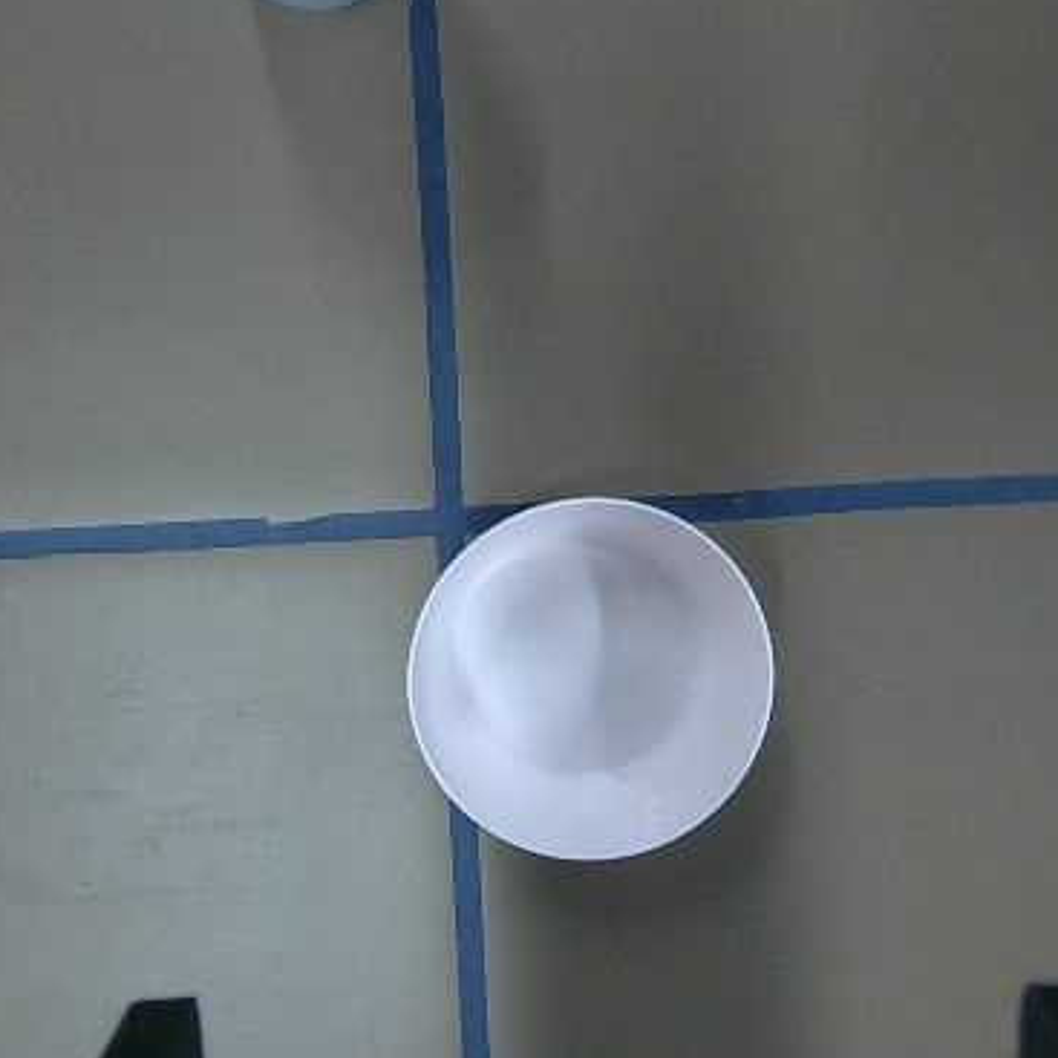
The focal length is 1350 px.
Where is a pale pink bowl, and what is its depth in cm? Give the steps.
Position in the image: (589, 676)
Endpoints: (407, 678), (774, 678)
Size in pixels = 774 - 407 = 367 px
Real size ≈ 12.0 cm
Distance from the camera = focal length · real size / size in pixels = 1350 · 12.0 / 367 = 44.1 cm
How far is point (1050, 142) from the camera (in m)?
0.471
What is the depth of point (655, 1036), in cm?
50.1
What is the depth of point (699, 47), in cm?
46.6
